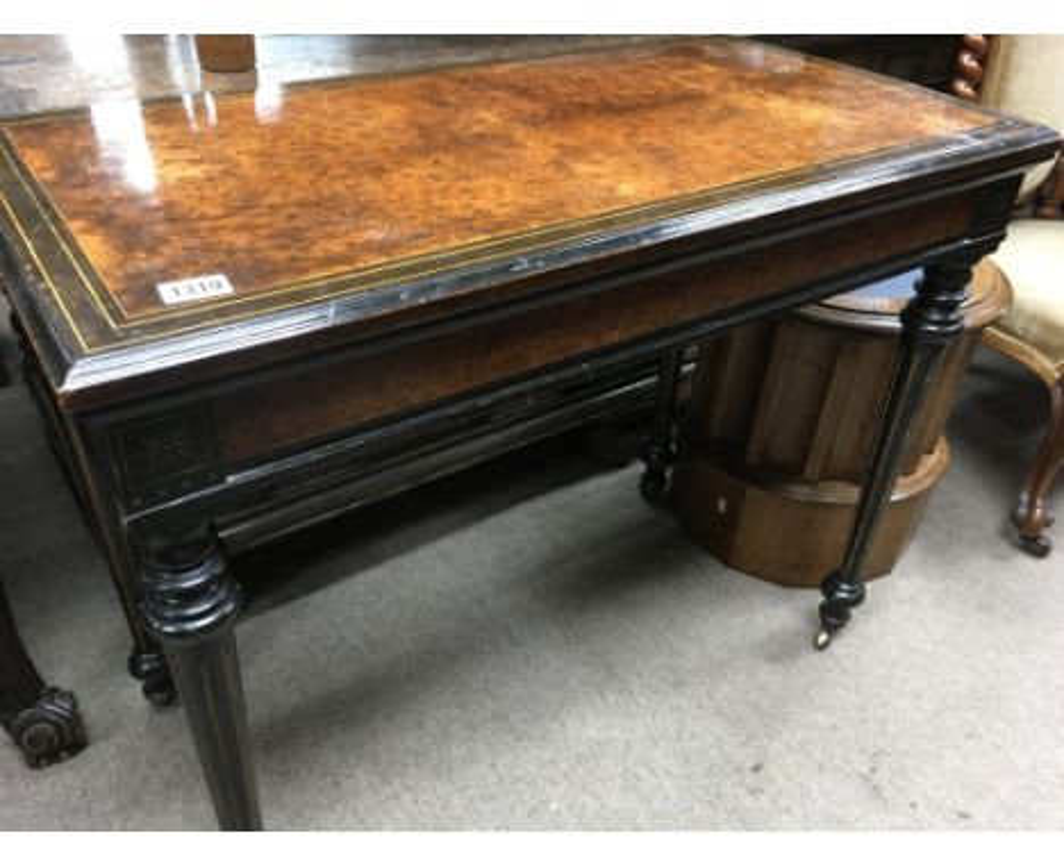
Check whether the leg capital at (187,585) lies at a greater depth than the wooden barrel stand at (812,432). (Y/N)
N

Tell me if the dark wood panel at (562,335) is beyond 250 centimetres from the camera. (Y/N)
N

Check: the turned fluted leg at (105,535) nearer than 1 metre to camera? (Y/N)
N

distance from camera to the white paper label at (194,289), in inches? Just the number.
40.7

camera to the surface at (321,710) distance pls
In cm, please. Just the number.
163.4

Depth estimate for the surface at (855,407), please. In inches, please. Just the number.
66.3

